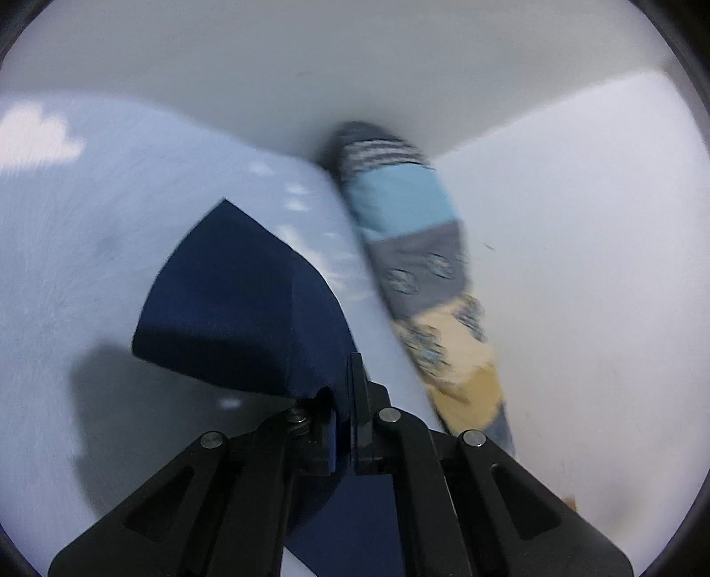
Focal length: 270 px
1. How much farther than the white wall at (310, 57) is the long patchwork bolster at (412, 240) from the camera in millimetres?
around 175 mm
2. Depth estimate for the surface at (111, 240), please. Measure in millimetres.
around 112 mm
3. I'd like to know the distance between the long patchwork bolster at (412, 240) and the white wall at (310, 57). Measure in millimetres.
around 296 mm
